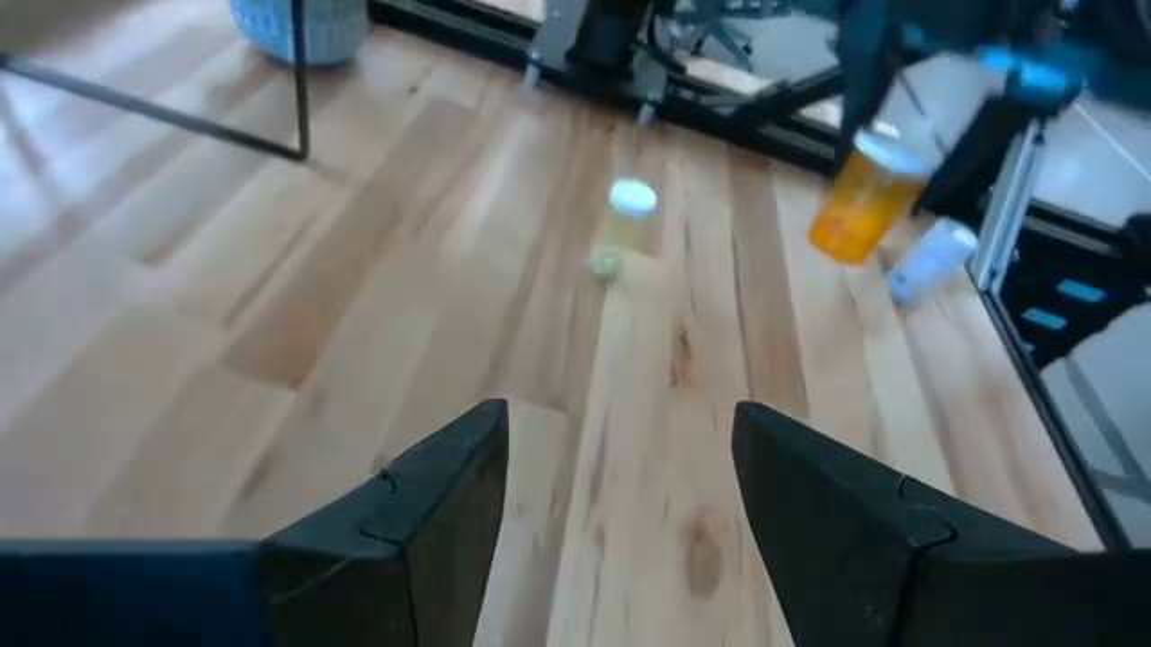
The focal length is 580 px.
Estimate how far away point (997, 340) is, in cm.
44.2
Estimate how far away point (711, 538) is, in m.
0.269
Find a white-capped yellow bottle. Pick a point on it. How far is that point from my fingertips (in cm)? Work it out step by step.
Where the fingertips would meet: pixel (633, 430), depth ≈ 11.0 cm
White-capped yellow bottle: pixel (633, 198), depth ≈ 32.6 cm
Forward = object depth − fingertip depth = 32.6 − 11.0 = 21.6 cm
Right of the fingertips ≈ 2.0 cm
Down from the fingertips ≈ -9.2 cm
Distance = √(forward² + right² + down²) = √(21.6² + 2.0² + (-9.2)²) = 23.6 cm
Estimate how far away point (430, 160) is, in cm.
39.8
